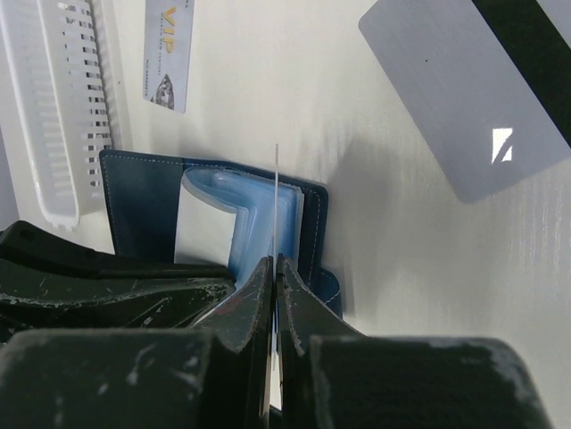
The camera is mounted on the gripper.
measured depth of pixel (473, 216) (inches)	5
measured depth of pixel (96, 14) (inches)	11
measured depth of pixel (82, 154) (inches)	11
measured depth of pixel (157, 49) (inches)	9
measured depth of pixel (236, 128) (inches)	8
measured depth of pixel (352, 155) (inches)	6
